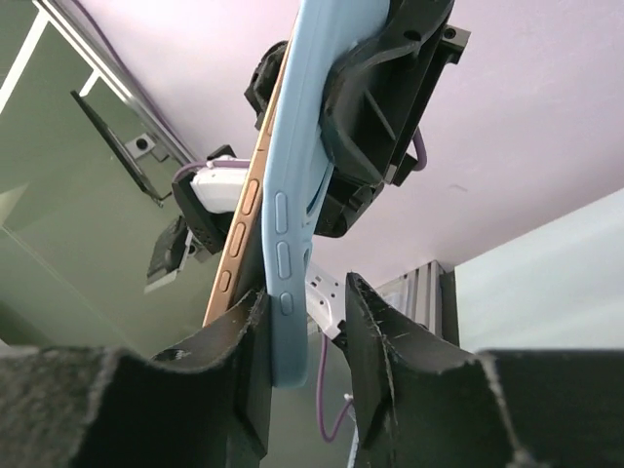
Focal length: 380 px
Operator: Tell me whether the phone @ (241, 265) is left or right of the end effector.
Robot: Left.
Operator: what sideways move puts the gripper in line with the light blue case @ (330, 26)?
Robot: 0.5 centimeters right.
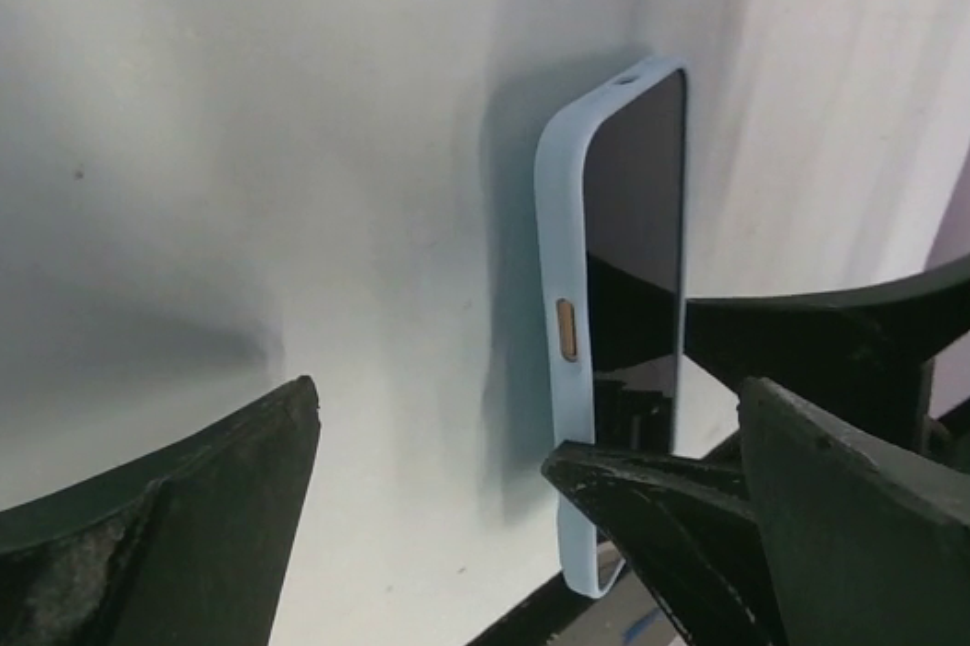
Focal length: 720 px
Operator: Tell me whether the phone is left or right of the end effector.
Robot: Right.
